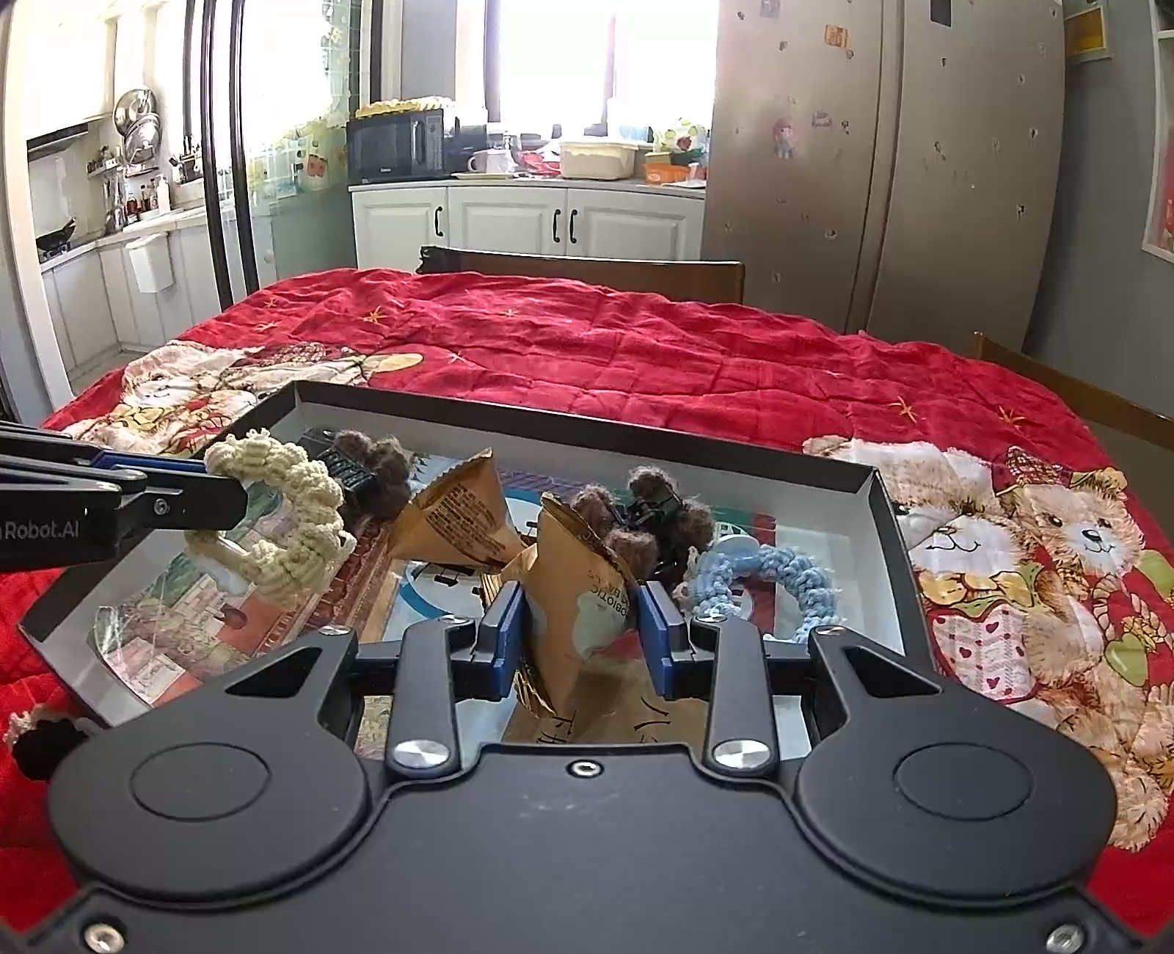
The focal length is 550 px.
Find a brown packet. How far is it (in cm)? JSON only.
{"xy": [458, 521], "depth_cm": 20.5}
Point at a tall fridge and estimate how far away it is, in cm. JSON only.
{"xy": [886, 157], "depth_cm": 98.5}
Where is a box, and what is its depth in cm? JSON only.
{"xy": [813, 505], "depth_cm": 24.3}
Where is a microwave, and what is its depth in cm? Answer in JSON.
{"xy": [389, 147], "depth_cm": 170.9}
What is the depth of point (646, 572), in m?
0.193
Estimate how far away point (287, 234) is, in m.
1.776
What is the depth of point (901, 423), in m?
0.342
